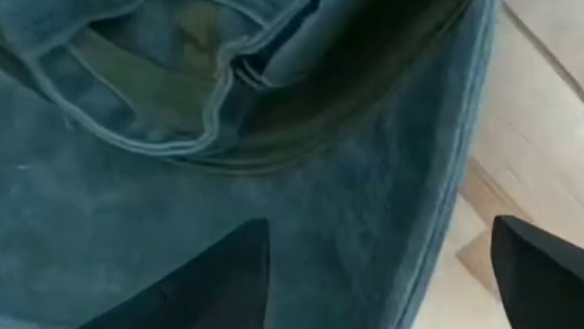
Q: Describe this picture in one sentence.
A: Two dark gripper fingers are held over bluish-green fabric with stitched seams and bunched folds, with a light wooden surface visible on the right.
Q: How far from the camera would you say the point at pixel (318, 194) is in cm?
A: Around 13.9 centimetres.
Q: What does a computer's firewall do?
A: Filters network traffic to block unwanted connections
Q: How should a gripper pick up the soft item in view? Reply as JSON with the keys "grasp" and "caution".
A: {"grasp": "Pinch a raised fold of the fabric between the two fingers and lift slowly.", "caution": "The fabric is floppy, so it may sag or change shape as it is lifted."}
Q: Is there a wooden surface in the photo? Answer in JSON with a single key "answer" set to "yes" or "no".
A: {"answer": "yes"}
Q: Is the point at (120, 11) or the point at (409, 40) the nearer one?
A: I'd say the point at (409, 40).
